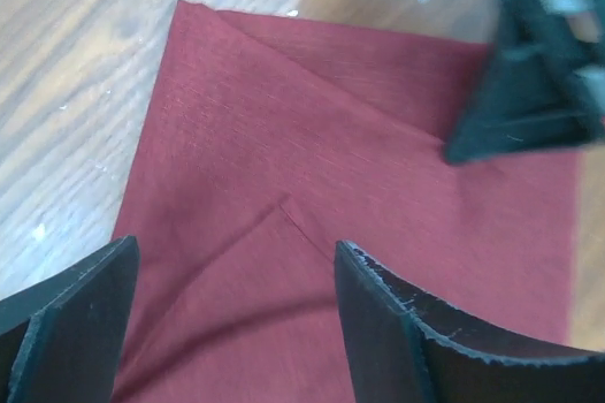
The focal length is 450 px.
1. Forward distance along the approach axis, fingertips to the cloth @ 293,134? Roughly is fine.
about 12 centimetres
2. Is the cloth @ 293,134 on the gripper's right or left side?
right
